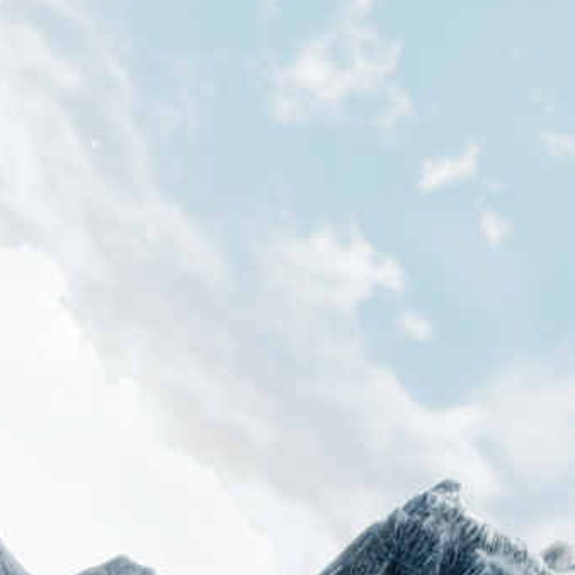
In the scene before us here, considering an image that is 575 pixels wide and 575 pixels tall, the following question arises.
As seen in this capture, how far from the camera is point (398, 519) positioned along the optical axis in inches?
931

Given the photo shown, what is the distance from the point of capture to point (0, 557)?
36.3 ft

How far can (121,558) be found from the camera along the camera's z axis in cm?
4646

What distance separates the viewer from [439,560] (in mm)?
21768

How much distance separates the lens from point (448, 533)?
23869 mm

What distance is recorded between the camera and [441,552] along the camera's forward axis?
22.1 m
